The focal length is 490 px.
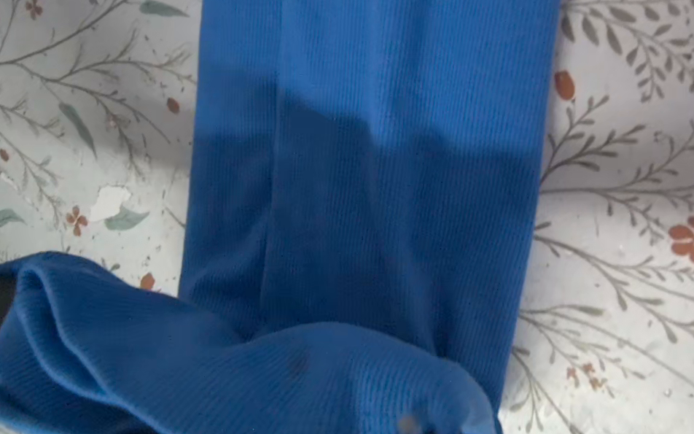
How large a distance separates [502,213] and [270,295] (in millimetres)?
102

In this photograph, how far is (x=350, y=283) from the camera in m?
0.20

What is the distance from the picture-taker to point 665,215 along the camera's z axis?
142 millimetres

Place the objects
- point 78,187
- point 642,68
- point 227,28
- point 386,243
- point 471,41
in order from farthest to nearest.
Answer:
1. point 78,187
2. point 227,28
3. point 386,243
4. point 471,41
5. point 642,68

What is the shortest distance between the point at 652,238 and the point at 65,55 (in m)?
0.29

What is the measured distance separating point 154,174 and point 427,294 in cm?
15.2

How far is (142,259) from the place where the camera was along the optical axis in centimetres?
27.3

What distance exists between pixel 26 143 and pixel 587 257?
0.974ft

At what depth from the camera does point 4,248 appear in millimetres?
331

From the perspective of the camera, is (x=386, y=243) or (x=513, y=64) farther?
(x=386, y=243)

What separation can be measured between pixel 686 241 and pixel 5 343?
22.7 cm

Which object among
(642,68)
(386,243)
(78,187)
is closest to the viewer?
(642,68)

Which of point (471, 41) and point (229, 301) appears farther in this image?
point (229, 301)

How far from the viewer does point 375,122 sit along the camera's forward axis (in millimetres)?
178

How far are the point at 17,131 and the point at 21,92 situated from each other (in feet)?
0.07

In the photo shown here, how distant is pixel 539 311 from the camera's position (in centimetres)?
16.9

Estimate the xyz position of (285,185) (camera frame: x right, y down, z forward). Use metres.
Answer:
(-0.022, -0.012, 0.205)

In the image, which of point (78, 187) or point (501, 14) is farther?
point (78, 187)

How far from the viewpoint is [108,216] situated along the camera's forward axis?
0.28 m

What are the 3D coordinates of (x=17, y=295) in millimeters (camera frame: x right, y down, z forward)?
(-102, 23, 185)

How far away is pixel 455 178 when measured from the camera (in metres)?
0.17

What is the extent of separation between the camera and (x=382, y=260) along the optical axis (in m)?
0.19

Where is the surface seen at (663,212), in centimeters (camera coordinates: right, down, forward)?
(10.3, -0.1, 14.2)
